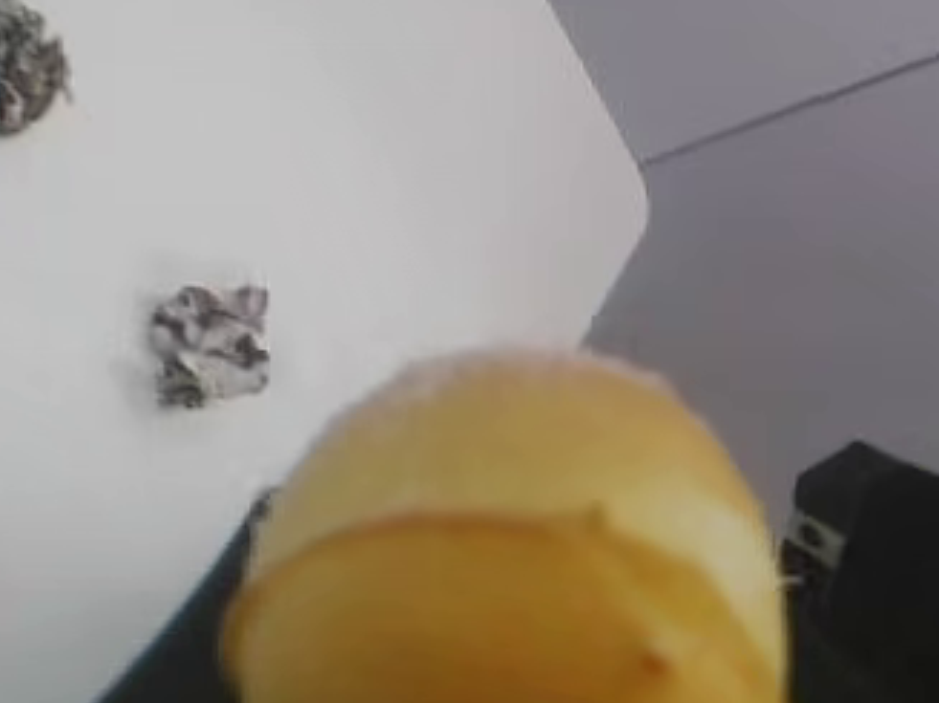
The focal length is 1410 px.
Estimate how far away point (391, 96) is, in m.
0.64
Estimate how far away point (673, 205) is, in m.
1.13
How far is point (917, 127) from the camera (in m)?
1.02
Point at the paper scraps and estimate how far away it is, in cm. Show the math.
Pixel: (213, 345)
Edges: (150, 349), (265, 343)
Apparent size = √((265 - 150)² + (349 - 343)²) = 115 px
True size ≈ 4.0 cm
Distance = focal length × true size / apparent size = 1410 × 4.0 / 115 = 49.0 cm
